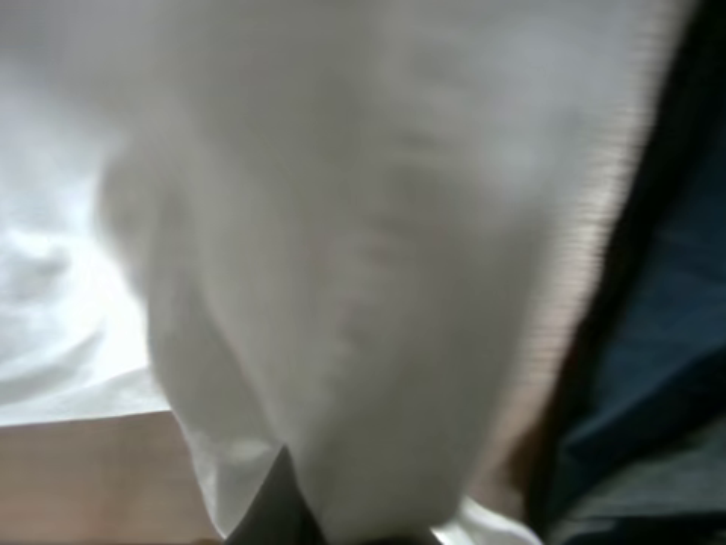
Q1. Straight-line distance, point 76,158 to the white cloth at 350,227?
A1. I'd say 90 millimetres.

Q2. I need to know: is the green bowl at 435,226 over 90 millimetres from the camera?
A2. There isn't a green bowl in this view.

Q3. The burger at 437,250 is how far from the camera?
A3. This photo doesn't show any burger.

